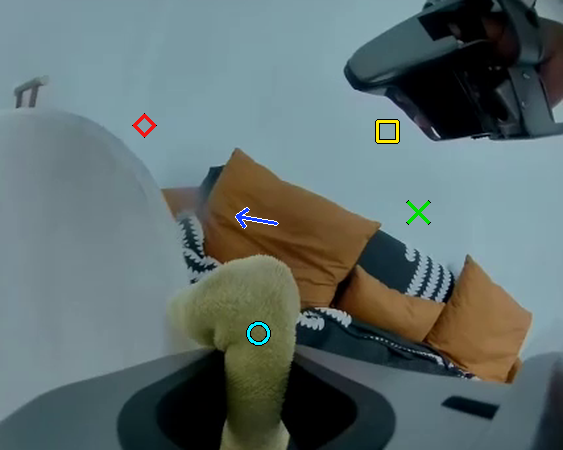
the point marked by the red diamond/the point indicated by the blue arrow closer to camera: The point indicated by the blue arrow
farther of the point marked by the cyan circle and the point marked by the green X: The point marked by the green X
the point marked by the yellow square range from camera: 0.71m
